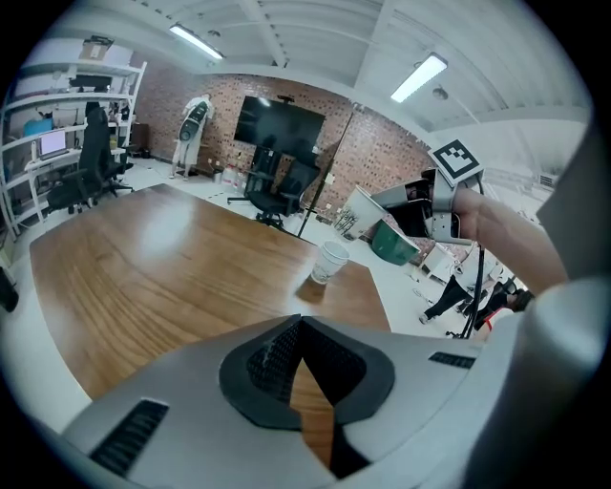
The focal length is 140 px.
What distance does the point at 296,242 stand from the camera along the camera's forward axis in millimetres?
520

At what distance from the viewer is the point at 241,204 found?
7.470 feet

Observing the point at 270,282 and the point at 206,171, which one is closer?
the point at 270,282

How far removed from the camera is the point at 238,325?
0.711 ft

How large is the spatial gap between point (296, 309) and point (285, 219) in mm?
2242

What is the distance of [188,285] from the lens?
9.16 inches

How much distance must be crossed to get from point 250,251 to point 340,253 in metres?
0.24

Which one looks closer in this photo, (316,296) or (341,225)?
(341,225)

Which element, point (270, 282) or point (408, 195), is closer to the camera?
point (408, 195)

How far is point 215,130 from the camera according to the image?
7.875 ft

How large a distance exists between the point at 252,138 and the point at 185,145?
147.8 cm

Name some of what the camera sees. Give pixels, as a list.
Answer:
- table (144, 259)

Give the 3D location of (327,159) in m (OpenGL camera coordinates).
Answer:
(0.522, 1.512, -2.481)

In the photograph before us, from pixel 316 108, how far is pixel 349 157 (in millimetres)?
1110

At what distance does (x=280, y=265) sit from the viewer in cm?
38.7

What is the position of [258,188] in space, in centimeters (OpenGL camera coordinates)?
(-73.2, 88.8, -239.1)

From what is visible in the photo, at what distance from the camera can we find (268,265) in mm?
368

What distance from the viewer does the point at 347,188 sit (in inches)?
105.90
